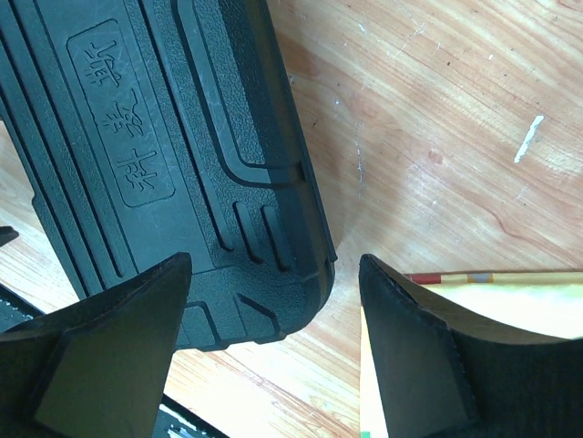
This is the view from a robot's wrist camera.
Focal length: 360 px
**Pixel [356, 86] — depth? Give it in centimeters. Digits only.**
19.9

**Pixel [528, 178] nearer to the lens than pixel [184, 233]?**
no

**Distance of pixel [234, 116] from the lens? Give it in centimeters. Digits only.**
14.9

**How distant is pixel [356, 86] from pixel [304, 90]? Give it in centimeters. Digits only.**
3.0

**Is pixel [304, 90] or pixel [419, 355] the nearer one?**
pixel [419, 355]

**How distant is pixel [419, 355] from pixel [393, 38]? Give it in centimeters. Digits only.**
16.9

